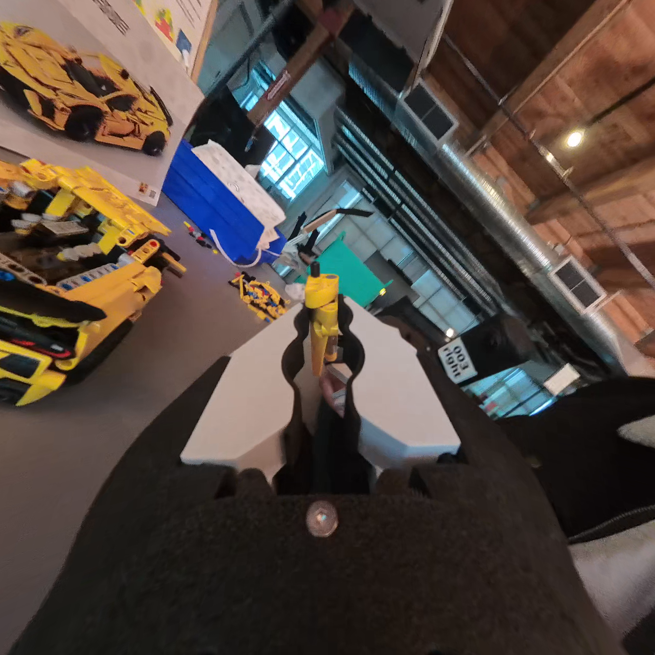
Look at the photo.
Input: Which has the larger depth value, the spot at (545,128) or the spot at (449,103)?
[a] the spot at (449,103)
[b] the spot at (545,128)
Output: [a]
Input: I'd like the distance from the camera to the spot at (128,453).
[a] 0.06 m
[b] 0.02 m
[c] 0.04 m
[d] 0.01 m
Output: [a]
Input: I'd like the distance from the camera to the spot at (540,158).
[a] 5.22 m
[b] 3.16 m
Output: [b]
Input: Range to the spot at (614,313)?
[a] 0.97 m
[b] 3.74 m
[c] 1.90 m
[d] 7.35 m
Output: [b]
